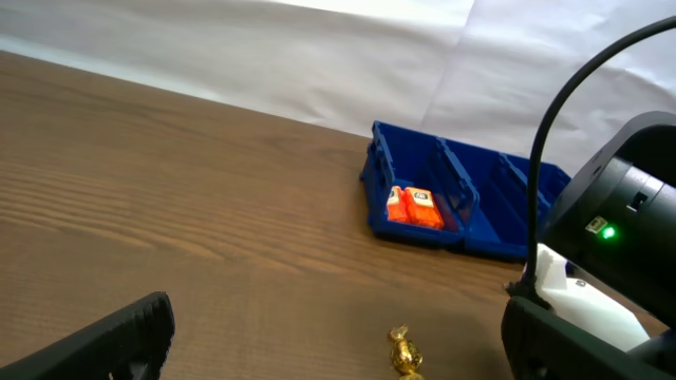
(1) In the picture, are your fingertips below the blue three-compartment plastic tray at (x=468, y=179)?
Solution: yes
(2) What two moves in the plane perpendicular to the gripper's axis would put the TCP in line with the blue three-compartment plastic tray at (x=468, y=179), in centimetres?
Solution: right by 13.8 cm and down by 8.9 cm
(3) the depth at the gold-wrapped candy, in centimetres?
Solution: roughly 26.7 cm
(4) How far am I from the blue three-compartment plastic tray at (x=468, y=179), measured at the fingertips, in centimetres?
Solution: roughly 33.6 cm
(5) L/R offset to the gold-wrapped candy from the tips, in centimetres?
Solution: right by 5.1 cm
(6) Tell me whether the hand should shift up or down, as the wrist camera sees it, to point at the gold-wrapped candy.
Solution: down
